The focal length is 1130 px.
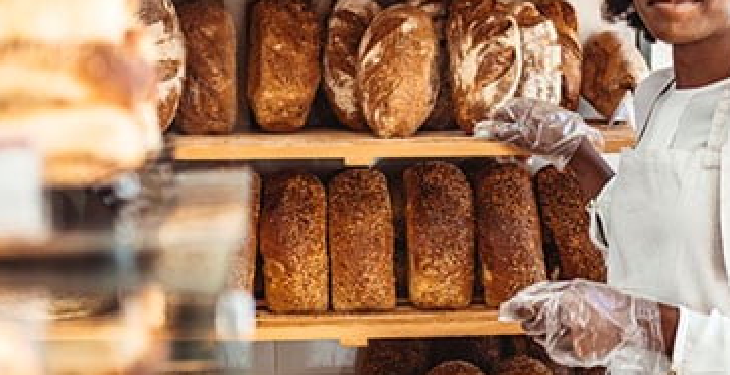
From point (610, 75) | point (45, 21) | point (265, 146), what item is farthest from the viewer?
point (610, 75)

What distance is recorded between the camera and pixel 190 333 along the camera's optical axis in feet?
2.25

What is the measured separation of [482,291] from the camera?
248 centimetres

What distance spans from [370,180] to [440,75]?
0.29 m

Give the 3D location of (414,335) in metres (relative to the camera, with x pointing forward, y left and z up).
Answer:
(2.37, -0.10, -0.31)

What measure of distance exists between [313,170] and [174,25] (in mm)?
1793

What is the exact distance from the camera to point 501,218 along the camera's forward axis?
246cm

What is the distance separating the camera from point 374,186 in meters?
2.53

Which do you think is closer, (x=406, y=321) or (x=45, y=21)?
(x=45, y=21)

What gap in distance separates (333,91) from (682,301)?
1.05 metres

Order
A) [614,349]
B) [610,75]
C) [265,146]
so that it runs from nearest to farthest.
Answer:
[614,349], [265,146], [610,75]

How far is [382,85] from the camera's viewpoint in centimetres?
234

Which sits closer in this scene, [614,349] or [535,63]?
[614,349]

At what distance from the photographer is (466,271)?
2.42m

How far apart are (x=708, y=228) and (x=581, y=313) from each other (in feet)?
0.71

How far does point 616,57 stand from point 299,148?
31.8 inches

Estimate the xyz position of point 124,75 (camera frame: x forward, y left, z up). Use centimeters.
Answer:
(66, 14, 7)

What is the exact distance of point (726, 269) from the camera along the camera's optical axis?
1.57m

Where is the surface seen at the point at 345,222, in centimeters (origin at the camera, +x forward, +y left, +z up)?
(245, 4, -8)

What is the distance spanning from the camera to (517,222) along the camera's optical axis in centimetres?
246

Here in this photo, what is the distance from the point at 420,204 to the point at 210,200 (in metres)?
1.78

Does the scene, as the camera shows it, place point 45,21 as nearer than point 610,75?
Yes

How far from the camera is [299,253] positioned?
2396 millimetres
